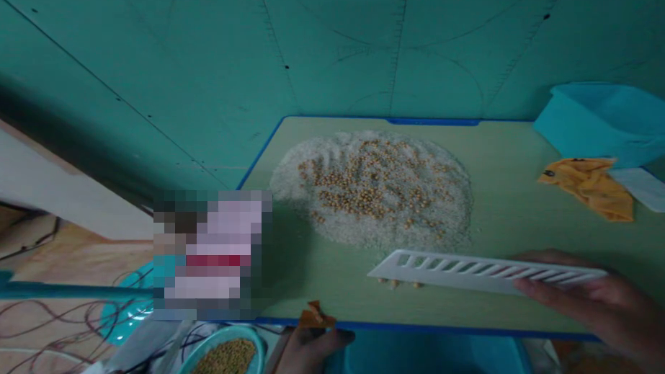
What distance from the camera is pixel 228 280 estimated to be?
0.799 ft

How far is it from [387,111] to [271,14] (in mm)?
275

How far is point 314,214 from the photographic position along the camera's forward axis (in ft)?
1.013

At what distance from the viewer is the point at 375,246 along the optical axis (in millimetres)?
277

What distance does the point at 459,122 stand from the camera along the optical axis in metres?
0.426

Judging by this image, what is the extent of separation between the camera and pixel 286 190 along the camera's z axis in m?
0.343

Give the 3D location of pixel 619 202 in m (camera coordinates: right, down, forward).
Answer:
(0.377, 0.029, 0.254)

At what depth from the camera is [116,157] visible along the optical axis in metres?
0.799

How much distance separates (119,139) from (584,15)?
103.7 centimetres

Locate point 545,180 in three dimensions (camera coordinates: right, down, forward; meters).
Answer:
(0.319, -0.011, 0.301)

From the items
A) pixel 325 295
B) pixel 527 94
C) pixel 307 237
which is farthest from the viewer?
pixel 527 94

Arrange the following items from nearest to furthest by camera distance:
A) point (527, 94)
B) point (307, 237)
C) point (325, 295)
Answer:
point (325, 295), point (307, 237), point (527, 94)

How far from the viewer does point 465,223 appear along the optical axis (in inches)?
10.90

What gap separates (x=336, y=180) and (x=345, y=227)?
96mm

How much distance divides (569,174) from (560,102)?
0.538ft

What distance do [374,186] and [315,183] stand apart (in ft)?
0.284

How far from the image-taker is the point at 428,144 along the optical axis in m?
0.378

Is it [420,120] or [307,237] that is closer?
[307,237]

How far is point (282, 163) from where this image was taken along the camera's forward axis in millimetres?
384

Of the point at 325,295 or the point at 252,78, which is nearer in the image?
the point at 325,295

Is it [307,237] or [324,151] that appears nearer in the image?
[307,237]

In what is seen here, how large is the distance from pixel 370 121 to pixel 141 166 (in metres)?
0.801

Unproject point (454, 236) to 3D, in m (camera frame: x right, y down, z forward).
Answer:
(0.149, 0.079, 0.268)
